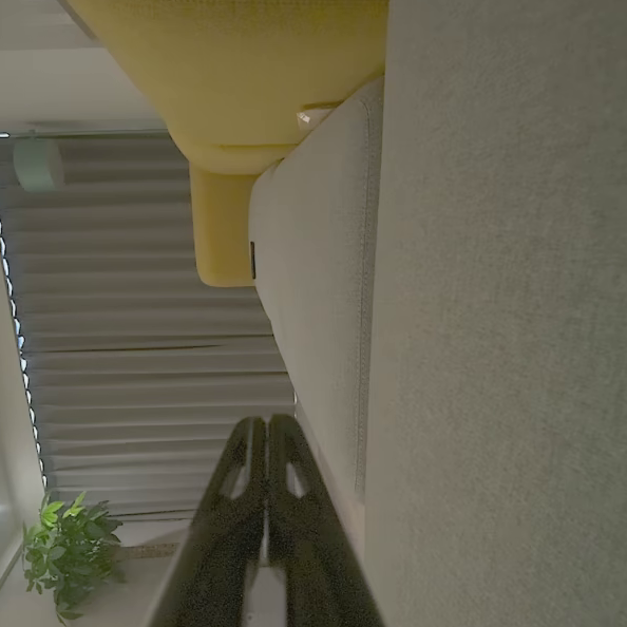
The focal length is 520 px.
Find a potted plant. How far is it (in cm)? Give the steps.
Pixel: (71, 550)
Opposite edges: (70, 504), (75, 619)
Size in pixels = √((75 − 70)² + (619 − 504)²) = 115 px
True size ≈ 74.9 cm
Distance from the camera = focal length × true size ÷ size in pixels = 520 × 74.9 ÷ 115 = 338.7 cm
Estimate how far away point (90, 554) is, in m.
3.503
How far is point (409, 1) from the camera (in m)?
0.317
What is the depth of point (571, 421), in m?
0.172
